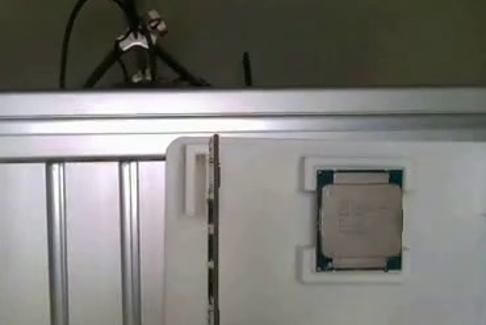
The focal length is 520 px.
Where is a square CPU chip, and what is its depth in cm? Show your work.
Position in the image: (360, 201)
Edges: (359, 170), (359, 270)
Apparent size = 270 - 170 = 100 px
Real size ≈ 5.1 cm
Distance from the camera = focal length × real size / apparent size = 520 × 5.1 / 100 = 26.5 cm
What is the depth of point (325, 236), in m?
0.261
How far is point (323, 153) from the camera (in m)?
0.271
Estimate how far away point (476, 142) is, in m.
0.281
